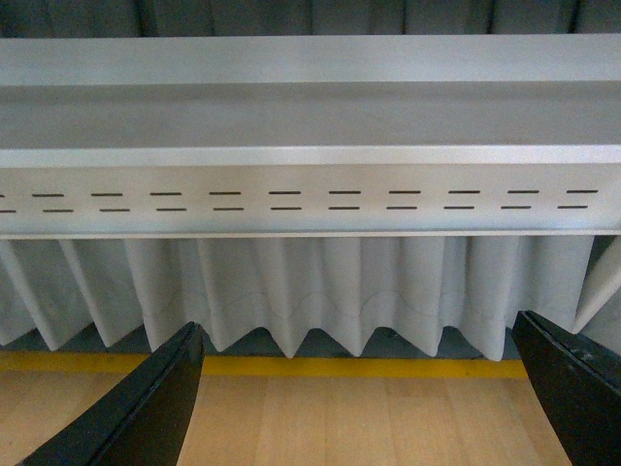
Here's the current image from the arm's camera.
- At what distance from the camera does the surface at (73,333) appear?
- ~0.855 meters
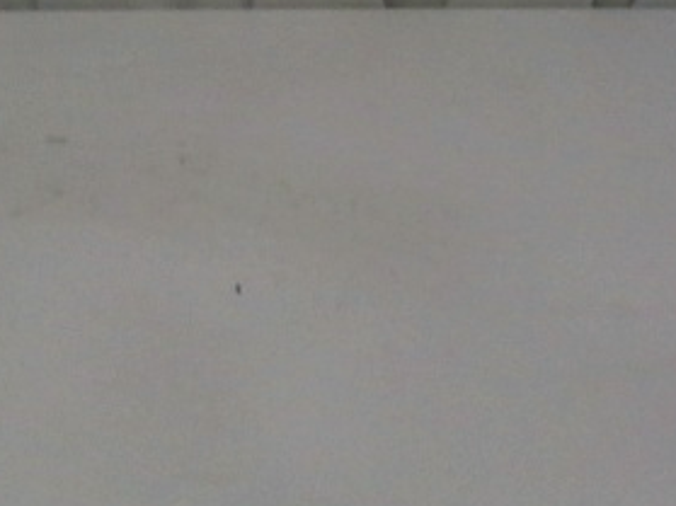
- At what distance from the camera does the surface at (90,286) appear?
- ~0.423 meters
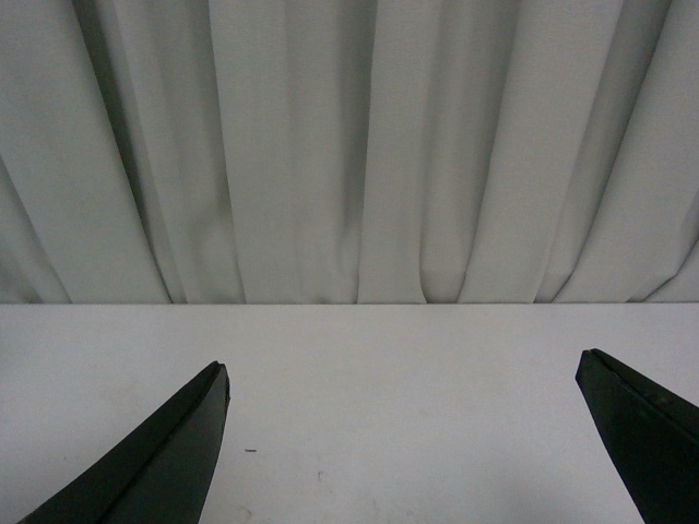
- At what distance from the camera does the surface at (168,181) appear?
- ~0.448 meters
